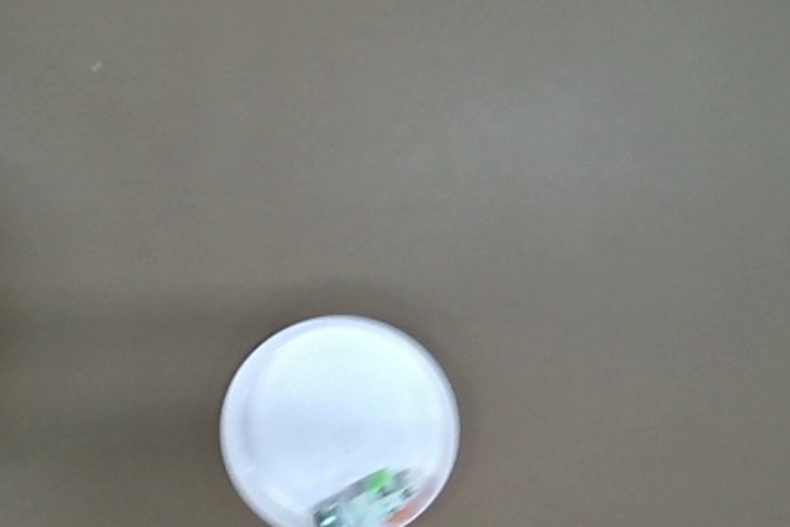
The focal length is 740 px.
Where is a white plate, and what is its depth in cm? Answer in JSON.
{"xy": [340, 399], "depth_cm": 58.8}
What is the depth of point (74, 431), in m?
0.599
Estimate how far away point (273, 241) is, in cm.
57.4
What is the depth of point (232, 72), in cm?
55.5
